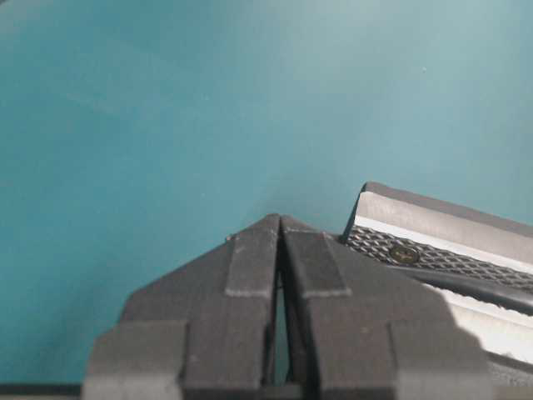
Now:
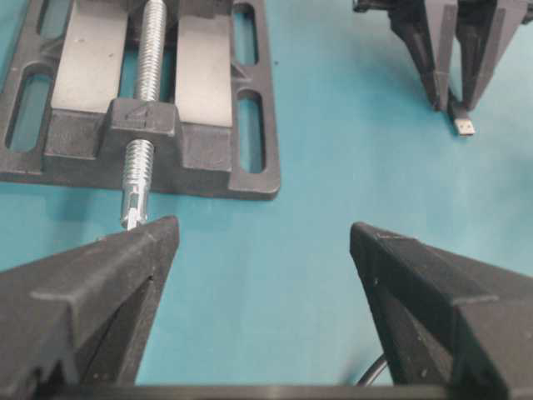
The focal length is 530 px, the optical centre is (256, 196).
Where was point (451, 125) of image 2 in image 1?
out of view
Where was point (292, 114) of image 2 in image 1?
out of view
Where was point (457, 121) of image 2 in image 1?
out of view
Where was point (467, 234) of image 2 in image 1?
out of view
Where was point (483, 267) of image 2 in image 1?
on the gripper
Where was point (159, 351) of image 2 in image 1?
out of view
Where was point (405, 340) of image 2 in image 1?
on the gripper
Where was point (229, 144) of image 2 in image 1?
out of view
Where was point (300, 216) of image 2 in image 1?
out of view
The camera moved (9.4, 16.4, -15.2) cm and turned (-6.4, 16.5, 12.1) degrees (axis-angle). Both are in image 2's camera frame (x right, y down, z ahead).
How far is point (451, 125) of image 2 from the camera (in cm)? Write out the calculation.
Match in image 1: out of view, so can't triangulate
Depth by eye ~ 40.1 cm
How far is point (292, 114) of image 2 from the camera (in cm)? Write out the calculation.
Match in image 1: out of view, so can't triangulate
Depth by eye ~ 36.9 cm
